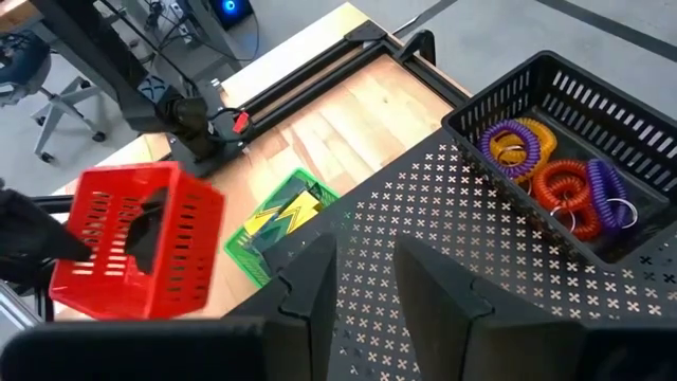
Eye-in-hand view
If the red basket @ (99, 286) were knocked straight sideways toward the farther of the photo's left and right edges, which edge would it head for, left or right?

right

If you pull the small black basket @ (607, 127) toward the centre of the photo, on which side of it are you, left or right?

left

